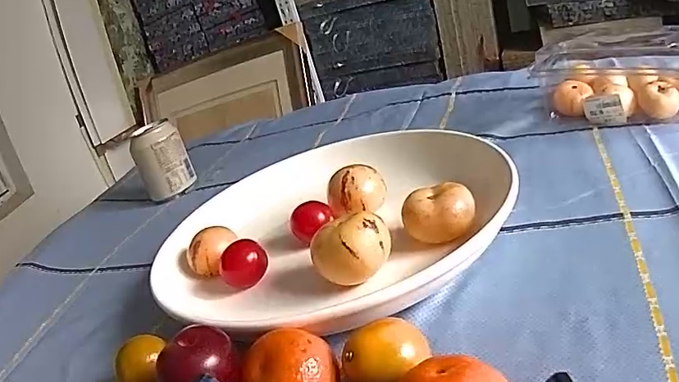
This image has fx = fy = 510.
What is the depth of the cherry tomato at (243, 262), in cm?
32.6
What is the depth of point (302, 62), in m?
1.374
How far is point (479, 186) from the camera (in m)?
0.342
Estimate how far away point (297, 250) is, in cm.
35.3
